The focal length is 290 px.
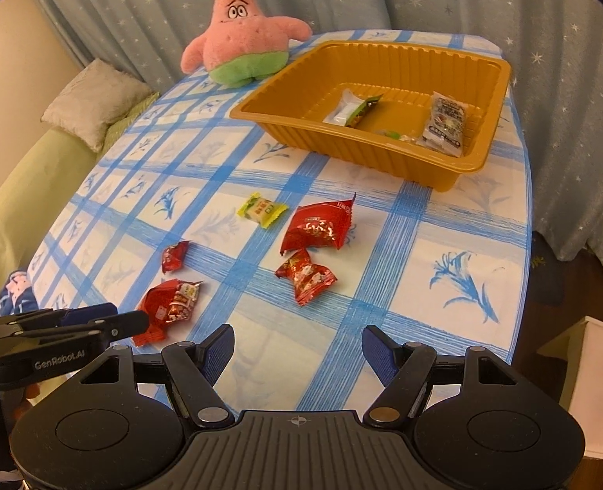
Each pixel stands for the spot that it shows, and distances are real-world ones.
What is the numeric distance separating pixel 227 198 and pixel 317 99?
195 mm

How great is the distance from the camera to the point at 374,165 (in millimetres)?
274

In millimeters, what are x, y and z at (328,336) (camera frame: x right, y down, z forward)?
(19, 65, 202)

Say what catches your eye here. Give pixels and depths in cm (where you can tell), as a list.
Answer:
- pink starfish plush (244, 36): 41.2 cm
- red twisted candy (306, 277): 21.6 cm
- big red packet (319, 230): 22.4 cm
- orange tray (299, 119)

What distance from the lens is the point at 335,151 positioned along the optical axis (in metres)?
0.292

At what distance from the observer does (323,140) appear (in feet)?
0.918

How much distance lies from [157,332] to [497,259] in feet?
0.961

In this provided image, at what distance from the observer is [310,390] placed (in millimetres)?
183

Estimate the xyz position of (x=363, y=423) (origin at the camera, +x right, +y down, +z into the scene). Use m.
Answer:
(0.014, 0.039, 0.054)

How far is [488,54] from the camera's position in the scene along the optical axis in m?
0.379

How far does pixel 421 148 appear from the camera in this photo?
193 mm

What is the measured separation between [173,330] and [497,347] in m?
0.266

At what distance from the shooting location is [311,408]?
175 millimetres

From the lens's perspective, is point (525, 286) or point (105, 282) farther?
point (105, 282)

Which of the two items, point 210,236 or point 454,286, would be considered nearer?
point 454,286

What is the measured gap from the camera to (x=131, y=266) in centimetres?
31.7

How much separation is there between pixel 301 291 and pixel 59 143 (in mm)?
1467

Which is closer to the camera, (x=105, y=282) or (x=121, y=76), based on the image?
(x=105, y=282)
